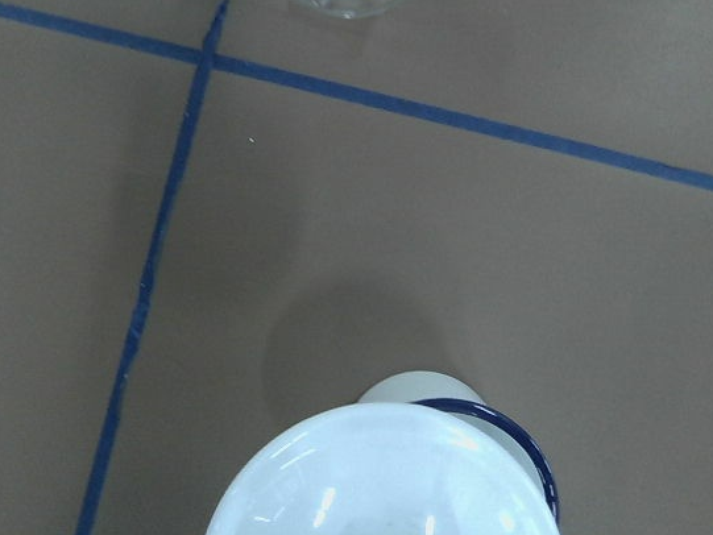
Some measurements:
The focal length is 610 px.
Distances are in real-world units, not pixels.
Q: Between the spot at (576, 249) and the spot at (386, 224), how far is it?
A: 12.0cm
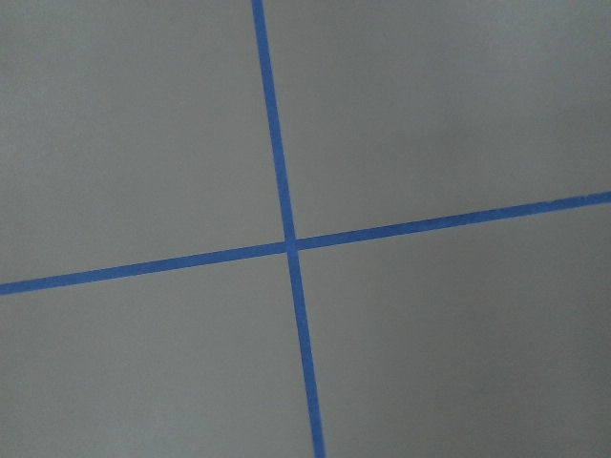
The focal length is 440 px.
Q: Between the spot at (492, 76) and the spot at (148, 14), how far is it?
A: 31.4cm
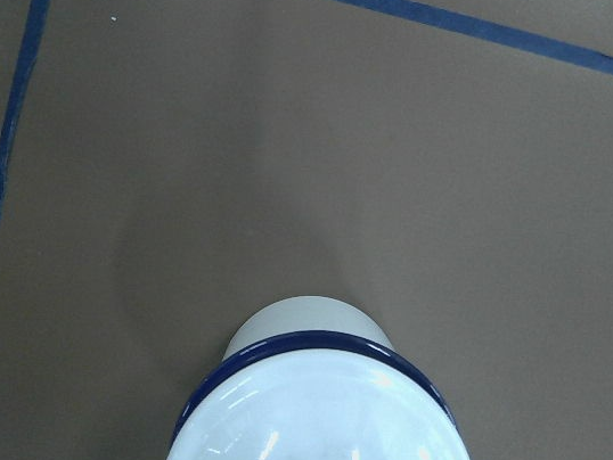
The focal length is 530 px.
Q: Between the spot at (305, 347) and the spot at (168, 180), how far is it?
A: 13.3cm
